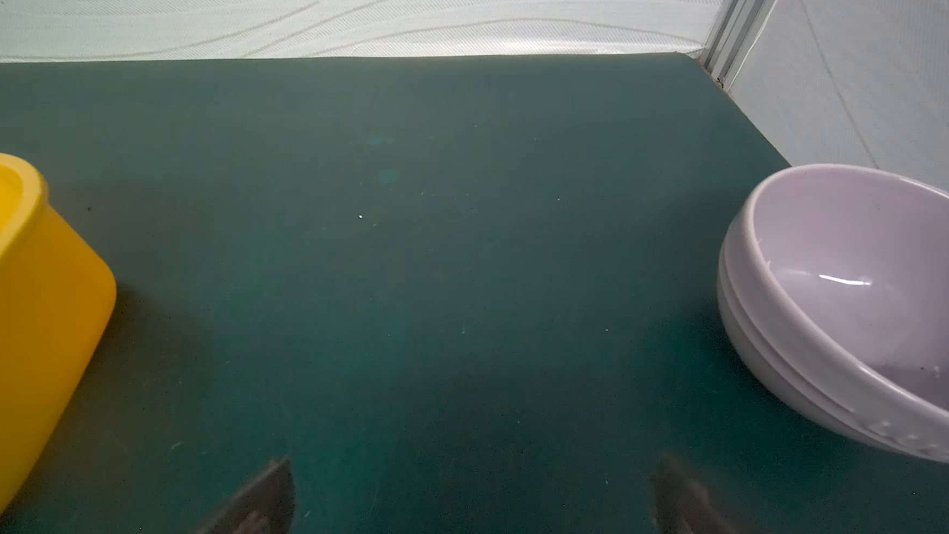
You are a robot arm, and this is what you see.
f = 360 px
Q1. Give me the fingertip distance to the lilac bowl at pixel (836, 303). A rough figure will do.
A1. Approximately 21 centimeters.

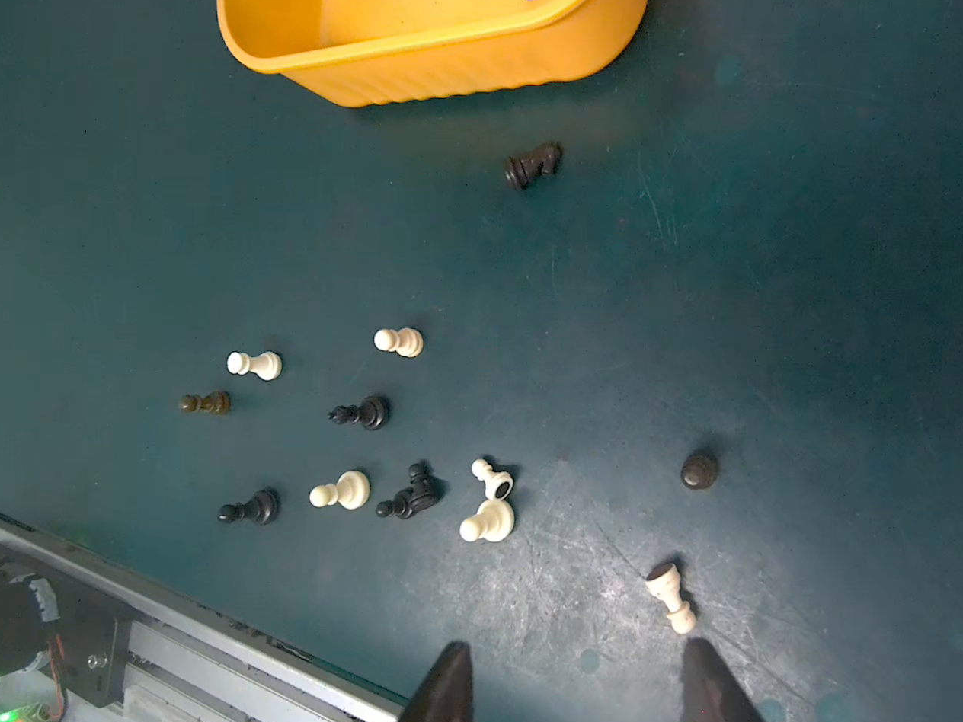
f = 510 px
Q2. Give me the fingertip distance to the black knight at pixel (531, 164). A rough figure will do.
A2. Approximately 25 centimeters.

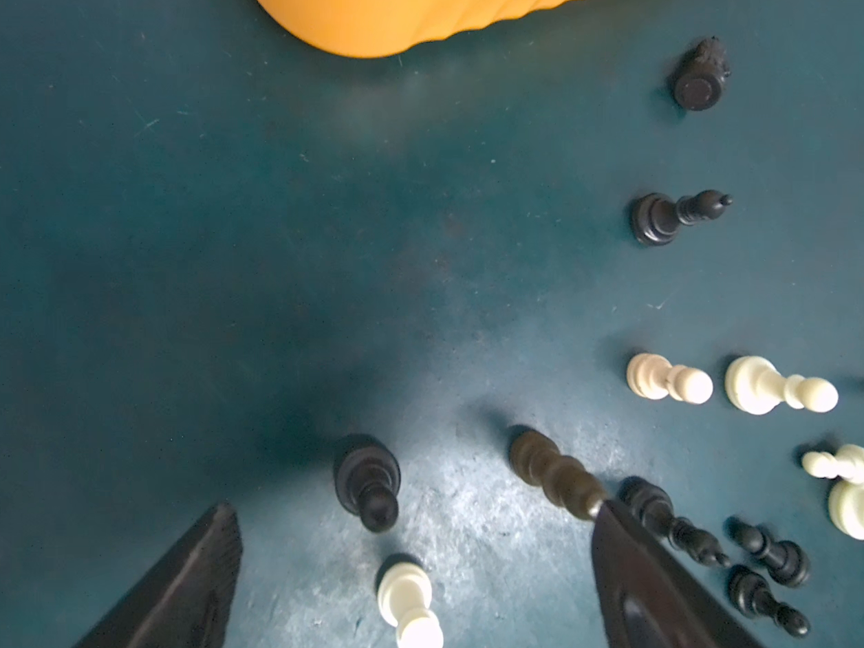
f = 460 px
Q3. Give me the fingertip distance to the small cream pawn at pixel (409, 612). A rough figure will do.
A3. Approximately 5 centimeters.

